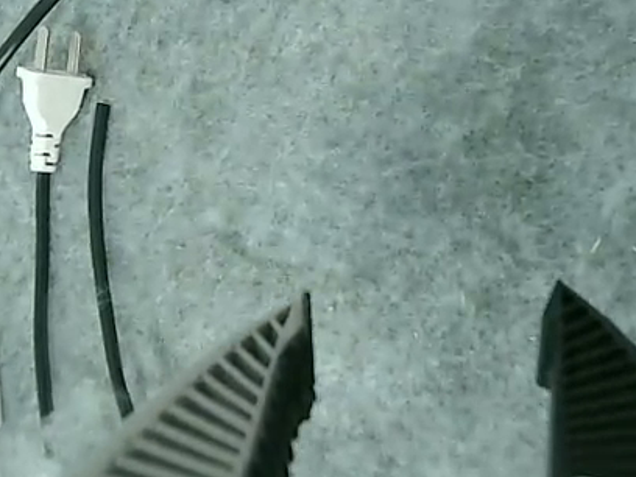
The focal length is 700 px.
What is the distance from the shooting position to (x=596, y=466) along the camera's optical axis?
8.2 centimetres

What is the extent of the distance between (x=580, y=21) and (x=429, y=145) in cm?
5.6

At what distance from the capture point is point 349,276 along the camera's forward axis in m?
0.217

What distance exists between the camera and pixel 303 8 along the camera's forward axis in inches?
9.21

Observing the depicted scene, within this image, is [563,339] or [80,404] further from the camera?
[80,404]

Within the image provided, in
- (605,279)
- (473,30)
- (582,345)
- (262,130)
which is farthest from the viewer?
(262,130)

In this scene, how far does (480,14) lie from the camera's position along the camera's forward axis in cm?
20.4

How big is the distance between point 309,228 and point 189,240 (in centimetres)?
4.7

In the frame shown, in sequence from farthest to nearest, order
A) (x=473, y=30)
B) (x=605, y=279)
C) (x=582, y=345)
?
(x=473, y=30), (x=605, y=279), (x=582, y=345)

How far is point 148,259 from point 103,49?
0.085 meters

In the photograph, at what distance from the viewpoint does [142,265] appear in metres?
0.255

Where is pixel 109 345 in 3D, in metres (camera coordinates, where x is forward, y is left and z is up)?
(0.251, 0.070, -0.036)

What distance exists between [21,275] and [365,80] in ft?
0.510

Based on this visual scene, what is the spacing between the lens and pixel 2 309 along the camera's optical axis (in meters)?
0.285

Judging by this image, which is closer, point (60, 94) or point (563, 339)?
point (563, 339)

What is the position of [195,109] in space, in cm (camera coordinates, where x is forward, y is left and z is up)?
(25.1, 4.3, 4.5)

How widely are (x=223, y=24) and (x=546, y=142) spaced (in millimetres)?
123

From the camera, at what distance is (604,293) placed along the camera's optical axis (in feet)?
0.597

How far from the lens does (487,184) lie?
0.199 meters

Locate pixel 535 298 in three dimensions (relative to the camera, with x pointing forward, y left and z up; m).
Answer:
(0.191, -0.060, -0.017)

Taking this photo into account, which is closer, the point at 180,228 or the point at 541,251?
the point at 541,251

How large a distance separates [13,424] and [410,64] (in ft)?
0.643

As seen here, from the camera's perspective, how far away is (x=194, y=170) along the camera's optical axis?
249 mm
